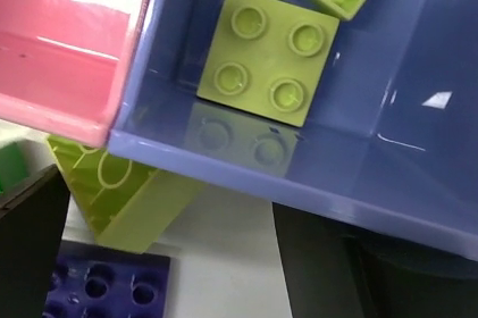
Please estimate how far the yellow-green lego at pixel x=270, y=43 lies ahead of the gripper tips along its pointing axis. Measure in centimeters. Tell me briefly.
Roughly 1.3cm.
Which is nearer to the fingers' tips: the purple lego at pixel x=106, y=298 or the blue container at pixel x=417, y=145? Answer in a sentence.
The purple lego is the nearer one.
How far must I translate sideways so my jaws align with the yellow-green lego at pixel x=270, y=43 in centimeters? Tell me briefly.
Probably 2.9cm right.
